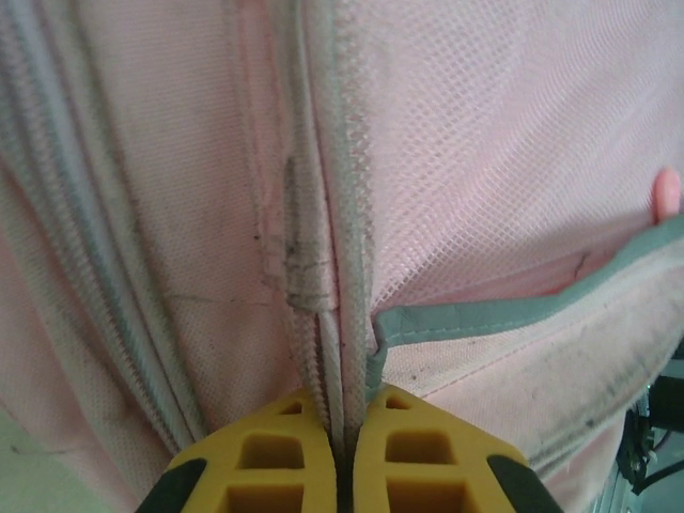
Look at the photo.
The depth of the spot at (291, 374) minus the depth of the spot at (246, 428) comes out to 2.5 centimeters.
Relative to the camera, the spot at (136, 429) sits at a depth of 9.8 centimeters.
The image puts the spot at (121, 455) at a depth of 9.8 centimeters.
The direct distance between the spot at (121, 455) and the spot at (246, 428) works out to 4.6 centimeters.
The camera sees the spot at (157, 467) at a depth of 10.1 centimeters.
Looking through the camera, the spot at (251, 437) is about 7.1 centimeters away.
